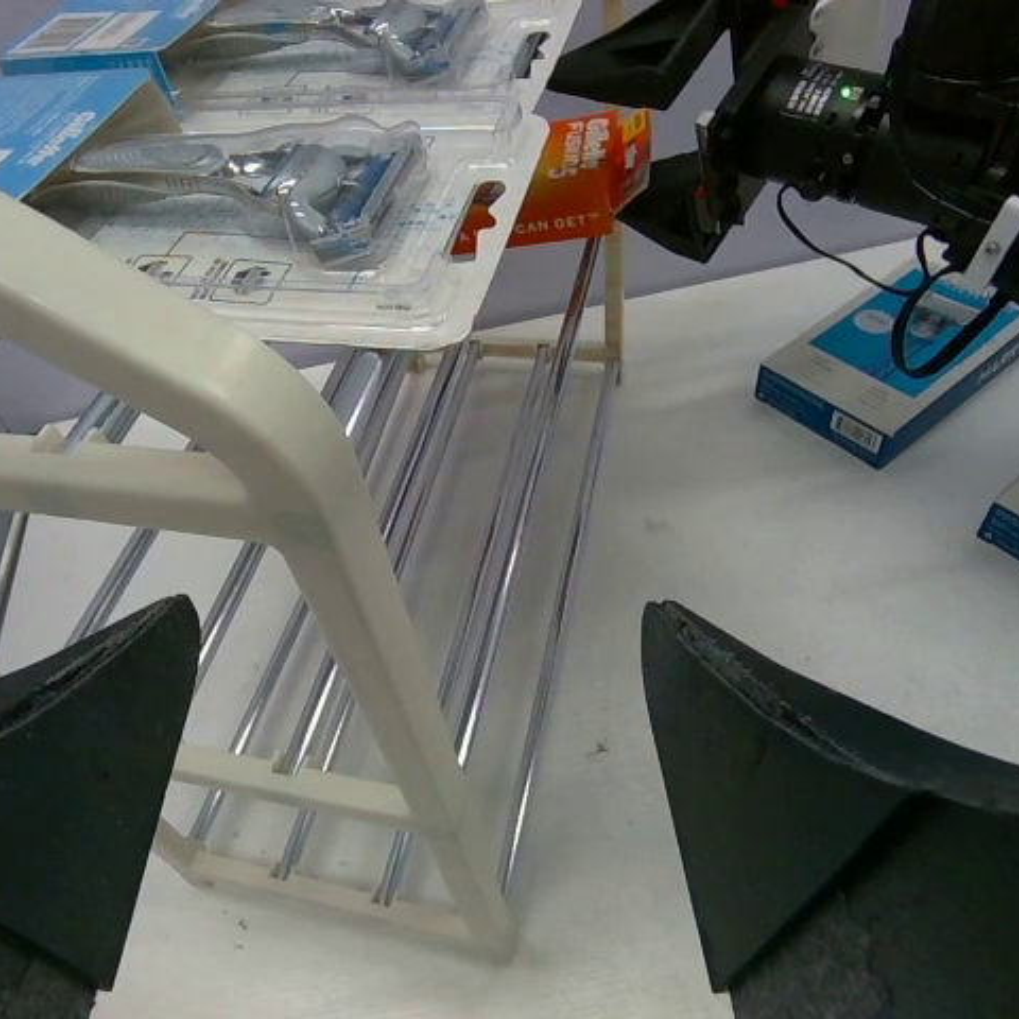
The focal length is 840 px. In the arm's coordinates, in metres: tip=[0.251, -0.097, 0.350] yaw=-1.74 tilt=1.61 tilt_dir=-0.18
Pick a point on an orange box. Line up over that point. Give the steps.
Orange box: pixel (597, 153)
Where the gripper would land: (540, 1015)
Error right in the picture ≈ 0.064 m
Error up in the picture ≈ 0.324 m
Picture right, in the arm's axes = (cos(yaw), sin(yaw)) = (cos(-1.74), sin(-1.74)) = (-0.168, -0.986)
Picture up, in the arm's axes = (-sin(yaw), cos(yaw)) = (0.986, -0.168)
Move = error right × picture right + error up × picture up = 0.064 × (-0.168, -0.986) + 0.324 × (0.986, -0.168) = (0.309, -0.118) m
Goal = tip + move = (0.251, -0.097) + (0.309, -0.118) = (0.560, -0.215) m
Length of the move = √(0.309² + (-0.118)²) = 0.331 m
Lined up before the move (within 0.02 m)? 0.331 ≥ 0.02, so no
